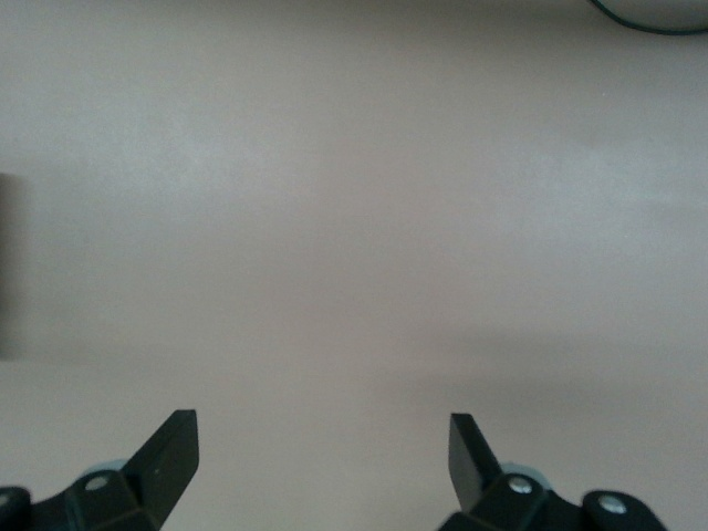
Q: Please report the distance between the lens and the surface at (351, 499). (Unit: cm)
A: 60.4 centimeters
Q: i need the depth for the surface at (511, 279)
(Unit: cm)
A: 58.3 centimeters
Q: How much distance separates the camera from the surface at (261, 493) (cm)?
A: 60.1 centimeters
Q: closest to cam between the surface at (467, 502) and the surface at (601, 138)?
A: the surface at (467, 502)
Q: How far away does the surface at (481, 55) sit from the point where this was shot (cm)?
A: 55.7 centimeters
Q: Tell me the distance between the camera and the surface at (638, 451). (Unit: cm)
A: 60.7 centimeters
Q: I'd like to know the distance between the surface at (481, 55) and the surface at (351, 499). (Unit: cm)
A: 63.3 centimeters
